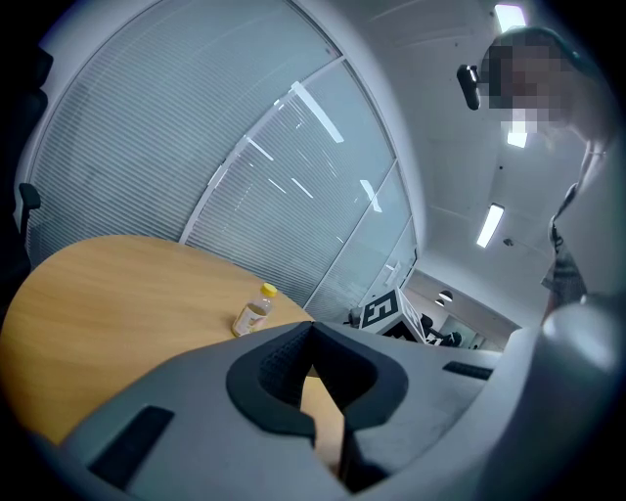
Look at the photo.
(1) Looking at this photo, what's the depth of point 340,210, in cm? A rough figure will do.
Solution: 114 cm, roughly.
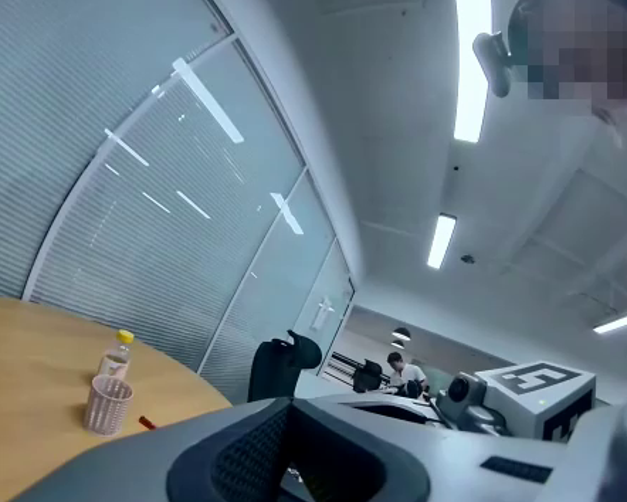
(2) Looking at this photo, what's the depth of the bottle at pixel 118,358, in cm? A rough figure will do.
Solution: 34 cm, roughly.
